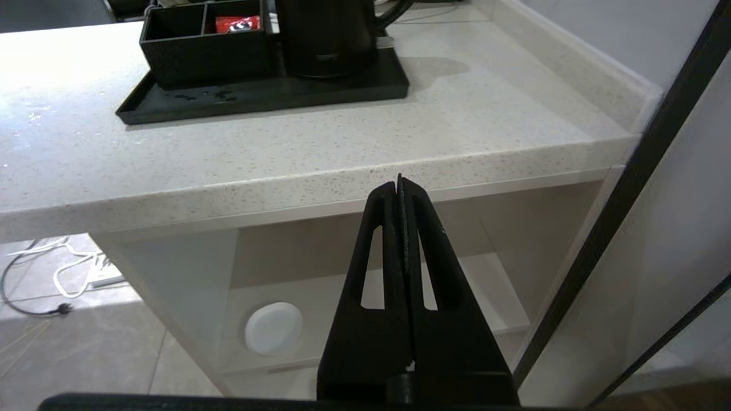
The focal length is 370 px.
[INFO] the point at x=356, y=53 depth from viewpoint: 19.1in.
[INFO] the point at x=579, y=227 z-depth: 18.9in.
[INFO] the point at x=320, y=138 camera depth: 15.5in.
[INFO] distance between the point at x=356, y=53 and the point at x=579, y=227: 14.7in.
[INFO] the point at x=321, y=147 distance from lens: 15.0in.
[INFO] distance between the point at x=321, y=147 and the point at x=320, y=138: 0.7in.
